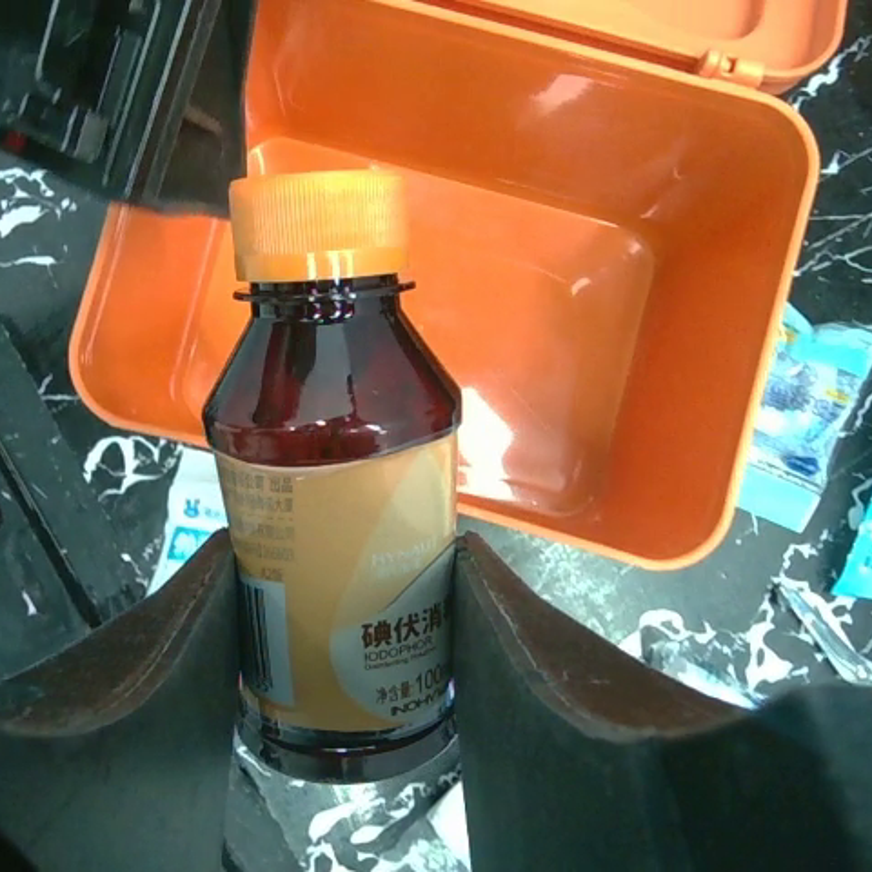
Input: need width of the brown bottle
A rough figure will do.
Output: 4 cm
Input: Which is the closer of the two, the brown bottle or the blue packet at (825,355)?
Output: the brown bottle
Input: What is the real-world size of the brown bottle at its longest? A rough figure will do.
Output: 10 cm
